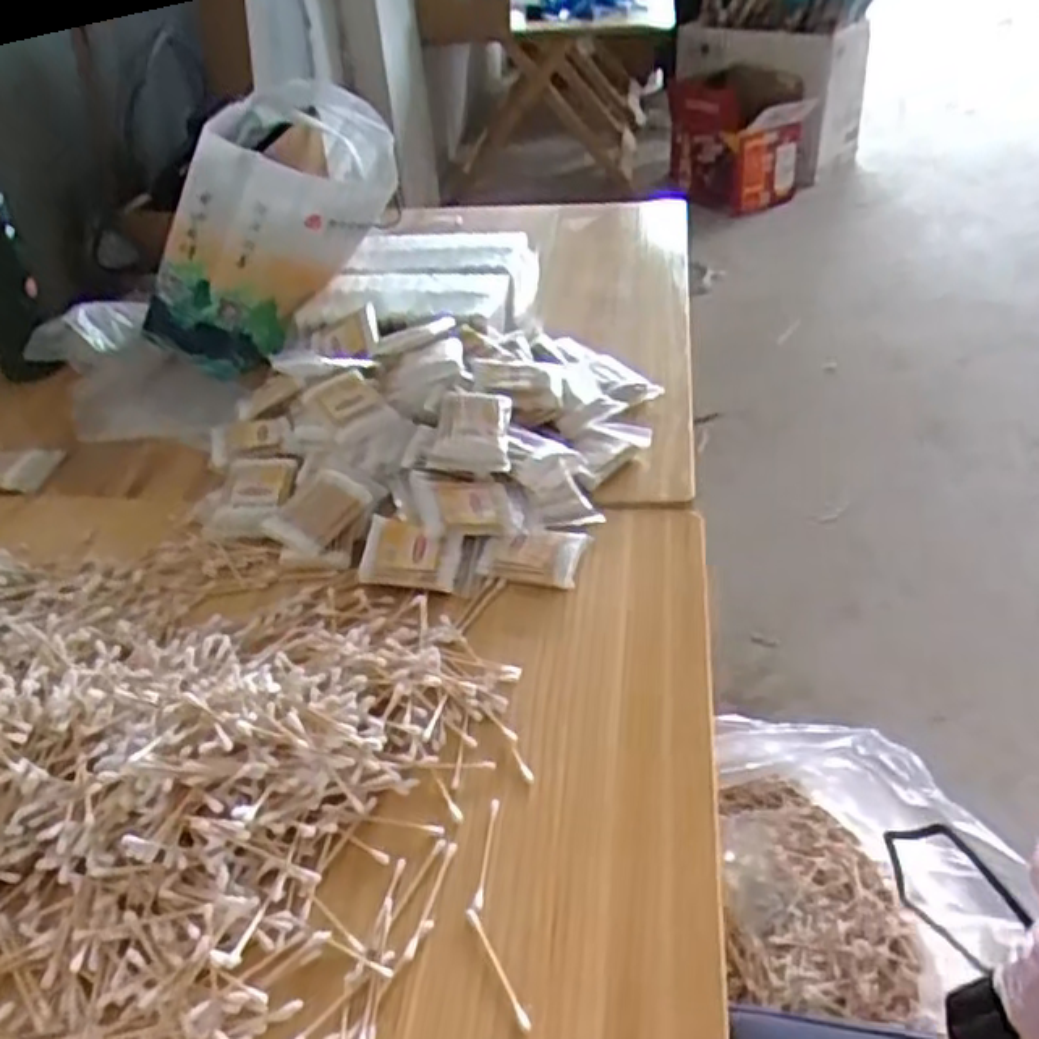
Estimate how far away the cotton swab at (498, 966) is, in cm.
51.5
